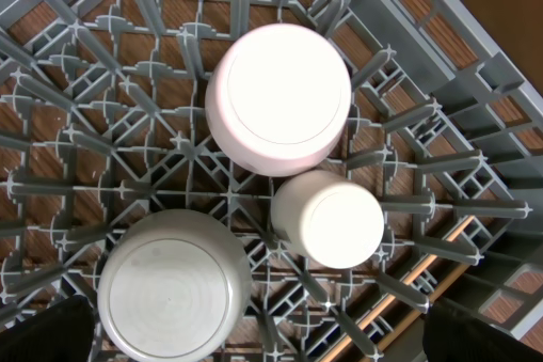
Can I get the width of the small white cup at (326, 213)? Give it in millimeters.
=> 55
